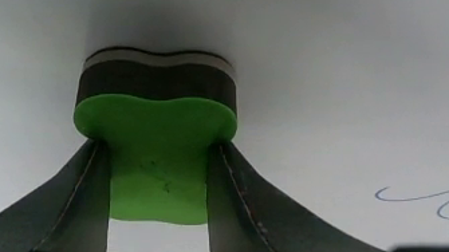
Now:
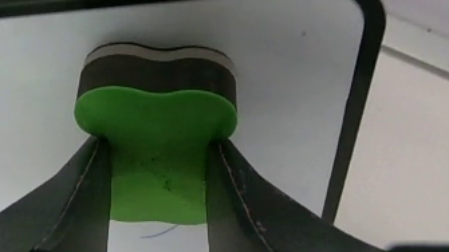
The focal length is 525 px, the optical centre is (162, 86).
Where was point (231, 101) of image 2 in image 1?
moved
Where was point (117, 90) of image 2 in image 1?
moved
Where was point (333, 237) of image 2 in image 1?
on the gripper
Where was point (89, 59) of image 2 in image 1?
moved
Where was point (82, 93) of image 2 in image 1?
moved
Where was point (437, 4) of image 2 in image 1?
out of view
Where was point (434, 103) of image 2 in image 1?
out of view
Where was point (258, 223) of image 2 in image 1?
on the gripper
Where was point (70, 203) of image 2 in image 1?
on the gripper
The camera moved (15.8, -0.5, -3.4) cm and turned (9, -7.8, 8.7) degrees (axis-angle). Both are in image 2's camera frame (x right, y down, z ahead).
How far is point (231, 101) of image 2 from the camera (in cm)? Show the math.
Match in image 1: it moved, so can't triangulate
Estimated depth ≈ 12.7 cm
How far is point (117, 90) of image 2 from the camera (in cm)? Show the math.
Match in image 1: it moved, so can't triangulate
Estimated depth ≈ 12.5 cm
